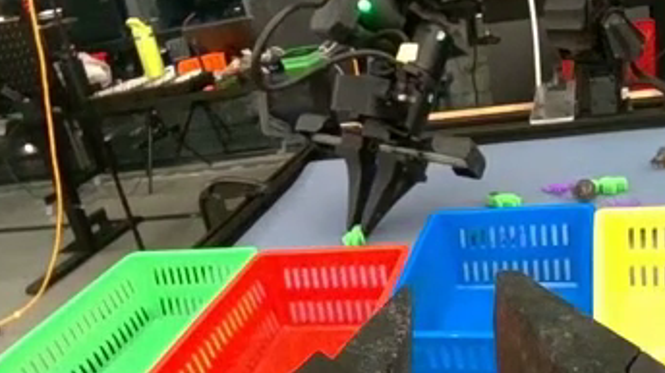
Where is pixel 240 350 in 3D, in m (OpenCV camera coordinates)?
(-0.057, 0.104, 0.398)

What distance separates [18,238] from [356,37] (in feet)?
11.05

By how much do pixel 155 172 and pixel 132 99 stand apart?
1613 millimetres

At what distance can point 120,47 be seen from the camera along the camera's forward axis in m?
2.83

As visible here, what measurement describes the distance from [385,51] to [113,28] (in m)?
3.14

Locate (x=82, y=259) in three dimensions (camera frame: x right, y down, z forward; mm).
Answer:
(-1134, 337, 2938)

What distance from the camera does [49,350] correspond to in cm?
41.1

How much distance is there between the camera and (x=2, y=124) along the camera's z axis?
2413 millimetres

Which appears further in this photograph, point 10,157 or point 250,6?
point 10,157

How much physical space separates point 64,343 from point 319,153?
1.472 ft

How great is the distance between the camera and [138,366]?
0.44m

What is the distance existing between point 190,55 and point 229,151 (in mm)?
1326

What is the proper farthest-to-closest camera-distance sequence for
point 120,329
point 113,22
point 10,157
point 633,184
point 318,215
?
1. point 10,157
2. point 113,22
3. point 318,215
4. point 633,184
5. point 120,329

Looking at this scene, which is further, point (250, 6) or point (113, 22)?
point (113, 22)

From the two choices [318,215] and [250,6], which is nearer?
[318,215]

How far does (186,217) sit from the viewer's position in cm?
321.9

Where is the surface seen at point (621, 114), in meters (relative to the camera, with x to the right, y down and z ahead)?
(0.325, -0.080, 0.680)

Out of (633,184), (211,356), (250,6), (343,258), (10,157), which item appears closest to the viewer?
(211,356)

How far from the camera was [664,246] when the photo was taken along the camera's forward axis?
37.4cm

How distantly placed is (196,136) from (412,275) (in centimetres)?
364.8

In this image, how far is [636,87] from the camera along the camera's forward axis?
714mm

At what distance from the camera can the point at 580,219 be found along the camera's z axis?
15.98 inches

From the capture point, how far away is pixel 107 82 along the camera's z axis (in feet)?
8.36
